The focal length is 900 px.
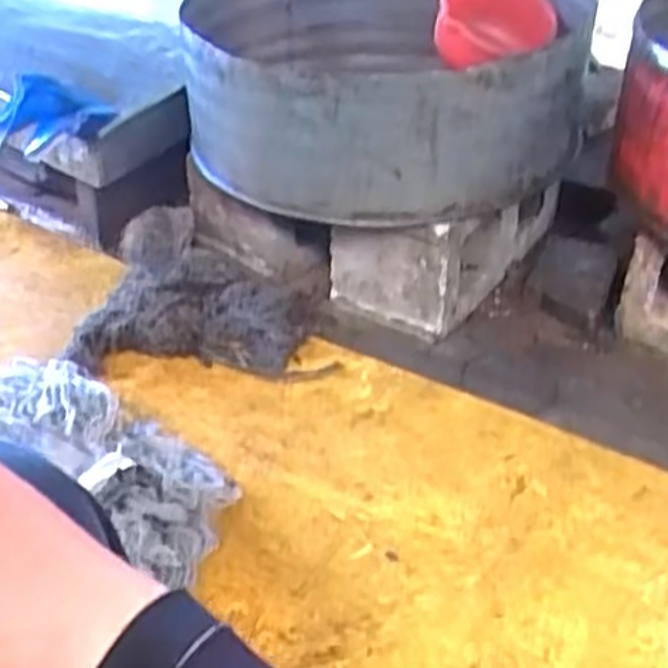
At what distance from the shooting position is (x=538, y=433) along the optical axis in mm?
1054

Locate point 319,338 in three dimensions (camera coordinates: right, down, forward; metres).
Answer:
(-0.019, 0.006, 1.207)

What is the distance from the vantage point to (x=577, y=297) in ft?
3.949

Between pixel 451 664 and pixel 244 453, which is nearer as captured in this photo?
pixel 451 664

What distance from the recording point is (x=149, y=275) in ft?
4.229

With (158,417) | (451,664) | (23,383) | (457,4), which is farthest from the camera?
(457,4)

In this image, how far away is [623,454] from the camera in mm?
1038

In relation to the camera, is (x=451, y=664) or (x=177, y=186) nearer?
(x=451, y=664)

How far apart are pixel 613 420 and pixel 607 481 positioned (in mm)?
114

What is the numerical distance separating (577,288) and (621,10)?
3.455 feet

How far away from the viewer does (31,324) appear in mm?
1282

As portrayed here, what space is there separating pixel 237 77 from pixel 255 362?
1.182 ft

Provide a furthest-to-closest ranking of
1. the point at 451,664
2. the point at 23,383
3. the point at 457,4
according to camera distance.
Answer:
1. the point at 457,4
2. the point at 23,383
3. the point at 451,664

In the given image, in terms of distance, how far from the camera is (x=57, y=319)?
127.1 centimetres

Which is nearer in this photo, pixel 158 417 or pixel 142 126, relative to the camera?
pixel 158 417

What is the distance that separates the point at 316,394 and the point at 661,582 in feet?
1.454

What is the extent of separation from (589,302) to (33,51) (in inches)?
48.84

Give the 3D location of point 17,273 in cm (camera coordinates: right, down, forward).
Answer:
(-49.5, -9.5, 137.9)

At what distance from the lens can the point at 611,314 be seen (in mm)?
1231

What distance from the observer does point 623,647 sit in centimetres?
84.7

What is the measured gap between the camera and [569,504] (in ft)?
3.214

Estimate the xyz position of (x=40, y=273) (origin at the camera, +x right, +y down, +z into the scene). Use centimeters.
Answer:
(-45.7, -9.5, 137.4)

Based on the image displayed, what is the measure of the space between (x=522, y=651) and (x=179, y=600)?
0.615 meters
